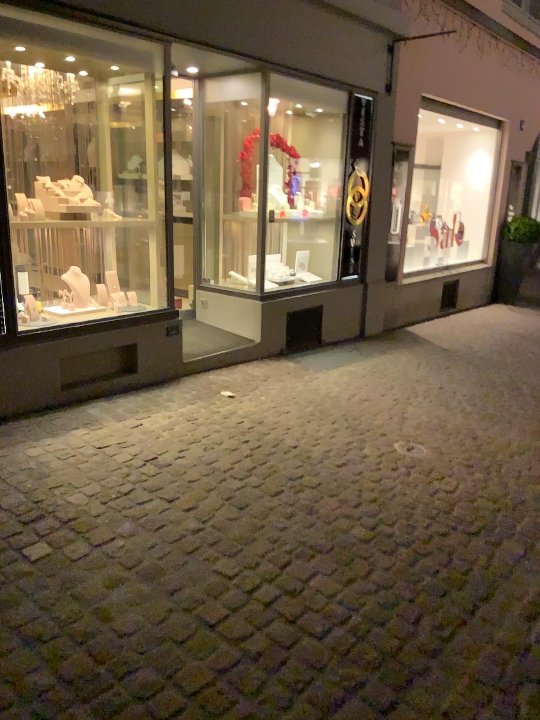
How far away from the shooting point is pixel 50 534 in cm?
237

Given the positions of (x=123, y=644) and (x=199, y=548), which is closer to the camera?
(x=123, y=644)

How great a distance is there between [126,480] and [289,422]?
51.2 inches

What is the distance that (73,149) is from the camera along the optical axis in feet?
14.0

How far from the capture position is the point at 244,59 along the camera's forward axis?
15.0 feet

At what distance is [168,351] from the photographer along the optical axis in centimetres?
447

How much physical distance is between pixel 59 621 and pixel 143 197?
3.16 metres

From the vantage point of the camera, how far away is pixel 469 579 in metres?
2.38

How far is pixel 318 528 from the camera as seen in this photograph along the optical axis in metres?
2.63

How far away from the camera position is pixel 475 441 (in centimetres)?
388

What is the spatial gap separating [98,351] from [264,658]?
265 cm

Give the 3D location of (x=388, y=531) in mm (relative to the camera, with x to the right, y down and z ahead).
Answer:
(533, 803, 2666)

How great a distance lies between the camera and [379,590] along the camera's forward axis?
224 centimetres

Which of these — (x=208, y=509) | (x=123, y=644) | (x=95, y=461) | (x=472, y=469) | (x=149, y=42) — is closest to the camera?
(x=123, y=644)

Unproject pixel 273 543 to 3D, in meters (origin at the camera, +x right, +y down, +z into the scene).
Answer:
(0.02, 0.79, 2.48)

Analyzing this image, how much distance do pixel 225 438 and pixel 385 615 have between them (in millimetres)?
1615

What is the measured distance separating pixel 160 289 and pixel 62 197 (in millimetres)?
916

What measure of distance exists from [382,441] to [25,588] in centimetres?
227

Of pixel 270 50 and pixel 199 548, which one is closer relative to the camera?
pixel 199 548

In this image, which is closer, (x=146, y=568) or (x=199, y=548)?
(x=146, y=568)

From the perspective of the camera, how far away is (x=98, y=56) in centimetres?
372

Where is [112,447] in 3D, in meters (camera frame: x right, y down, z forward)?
(-0.85, 0.52, 3.24)

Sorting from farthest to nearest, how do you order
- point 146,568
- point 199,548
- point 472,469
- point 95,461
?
point 472,469, point 95,461, point 199,548, point 146,568
